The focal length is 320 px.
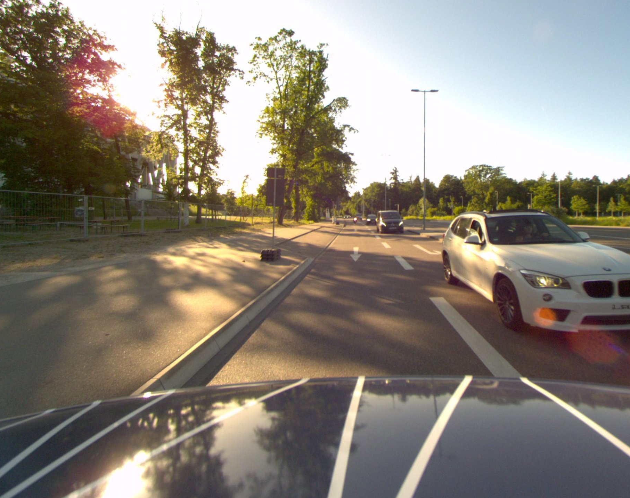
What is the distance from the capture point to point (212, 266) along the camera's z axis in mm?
10176

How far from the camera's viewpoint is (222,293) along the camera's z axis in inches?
267

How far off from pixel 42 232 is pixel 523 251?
24.8 metres

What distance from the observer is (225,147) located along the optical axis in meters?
33.0

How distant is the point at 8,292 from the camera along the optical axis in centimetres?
721

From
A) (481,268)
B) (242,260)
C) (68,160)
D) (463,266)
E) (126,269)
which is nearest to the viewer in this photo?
(481,268)

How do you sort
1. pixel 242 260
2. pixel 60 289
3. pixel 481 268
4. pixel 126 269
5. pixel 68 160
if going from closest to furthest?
pixel 481 268, pixel 60 289, pixel 126 269, pixel 242 260, pixel 68 160

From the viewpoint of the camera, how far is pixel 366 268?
32.8ft

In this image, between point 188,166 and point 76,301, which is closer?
point 76,301

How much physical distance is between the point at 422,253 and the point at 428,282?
555 centimetres

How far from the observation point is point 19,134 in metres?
25.4

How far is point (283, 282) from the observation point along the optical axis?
305 inches

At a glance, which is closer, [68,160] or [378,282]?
[378,282]

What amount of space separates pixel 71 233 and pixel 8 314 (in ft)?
56.5

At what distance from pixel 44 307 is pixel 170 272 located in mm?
3289

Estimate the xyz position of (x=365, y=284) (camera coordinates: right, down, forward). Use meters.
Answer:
(1.30, 0.87, 7.72)

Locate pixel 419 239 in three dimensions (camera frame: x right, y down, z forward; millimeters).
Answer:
(6575, -548, 18746)

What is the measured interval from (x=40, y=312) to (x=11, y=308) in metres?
0.58

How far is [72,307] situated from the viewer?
598 centimetres

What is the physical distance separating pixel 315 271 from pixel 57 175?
26.1m

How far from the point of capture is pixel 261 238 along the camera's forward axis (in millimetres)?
20153

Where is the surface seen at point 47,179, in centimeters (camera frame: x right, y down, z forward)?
(-2054, -557, 2798)

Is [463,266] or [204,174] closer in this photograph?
[463,266]
